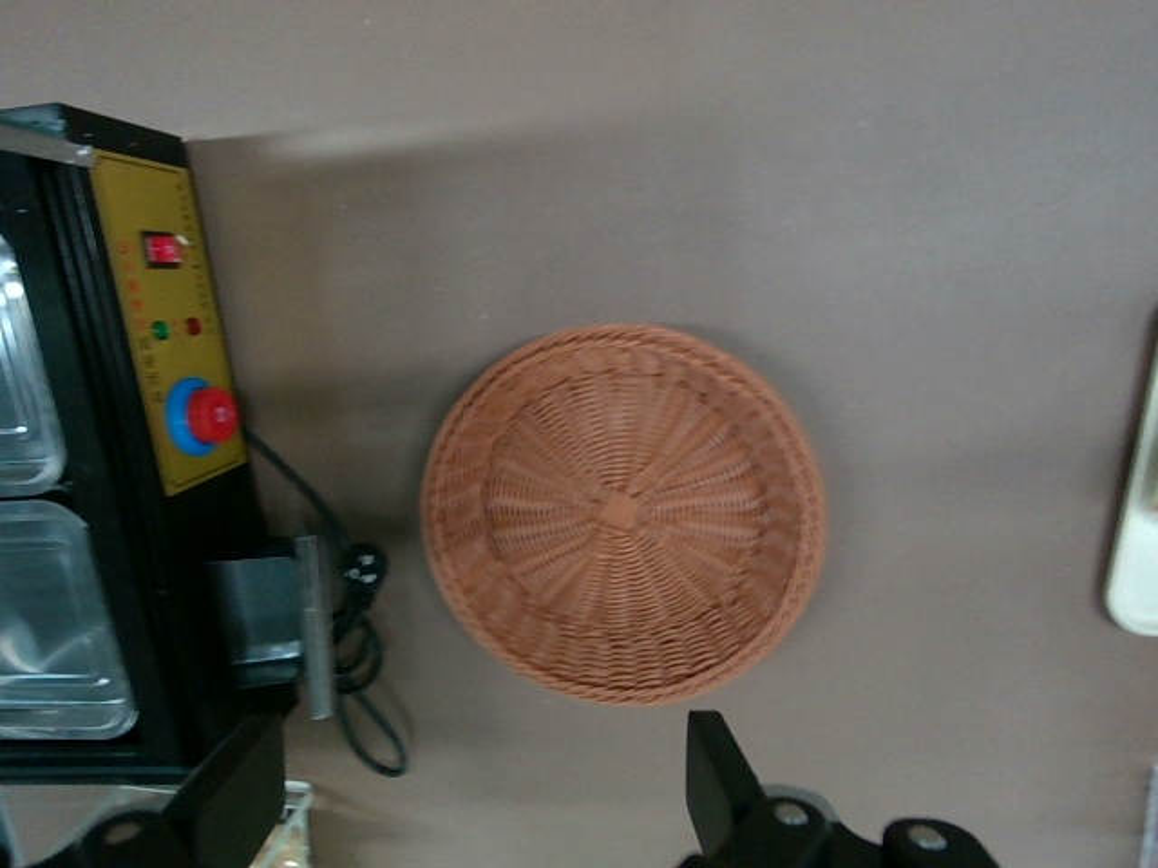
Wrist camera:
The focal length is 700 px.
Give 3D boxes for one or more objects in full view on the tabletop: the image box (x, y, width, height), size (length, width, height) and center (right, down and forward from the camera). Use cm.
1. round wicker basket: [422, 326, 403, 379]; [28.2, 27.9, 5.4]; [2.9, 6.1, 53.2] cm

